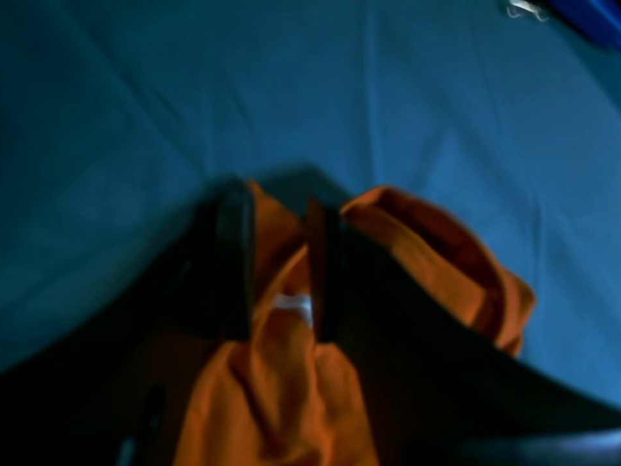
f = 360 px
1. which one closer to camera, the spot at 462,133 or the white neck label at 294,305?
the white neck label at 294,305
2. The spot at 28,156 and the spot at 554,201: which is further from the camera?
the spot at 554,201
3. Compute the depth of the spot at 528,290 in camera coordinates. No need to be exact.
307 millimeters
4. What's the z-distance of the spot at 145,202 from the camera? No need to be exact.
220 millimeters
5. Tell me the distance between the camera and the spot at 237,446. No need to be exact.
194 millimeters
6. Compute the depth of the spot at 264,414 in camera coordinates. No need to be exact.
200 millimeters
